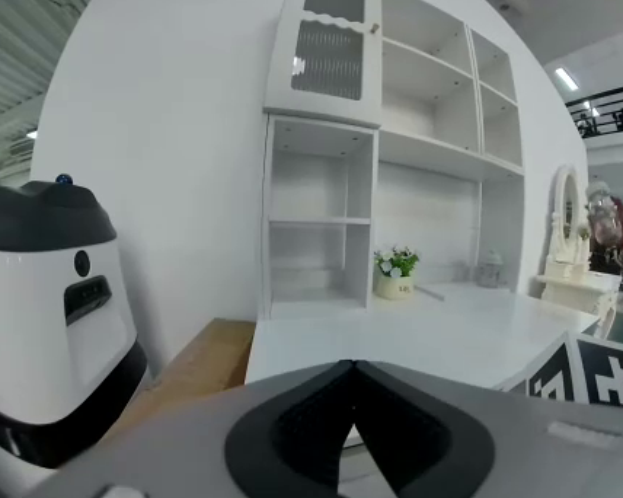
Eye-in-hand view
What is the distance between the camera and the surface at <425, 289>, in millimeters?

728 mm

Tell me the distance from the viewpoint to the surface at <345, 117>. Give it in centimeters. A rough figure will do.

49 cm

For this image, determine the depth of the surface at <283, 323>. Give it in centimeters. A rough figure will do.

49 cm

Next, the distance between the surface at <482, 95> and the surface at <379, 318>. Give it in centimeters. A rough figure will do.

93 cm

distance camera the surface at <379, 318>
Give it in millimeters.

514 mm

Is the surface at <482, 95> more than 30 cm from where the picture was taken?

yes

